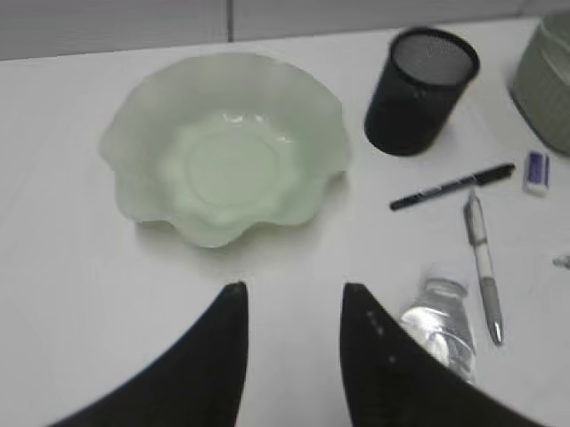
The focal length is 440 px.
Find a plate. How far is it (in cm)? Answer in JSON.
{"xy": [223, 147], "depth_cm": 44.3}
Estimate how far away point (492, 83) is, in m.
0.52
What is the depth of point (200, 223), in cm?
37.2
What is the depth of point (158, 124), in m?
0.42
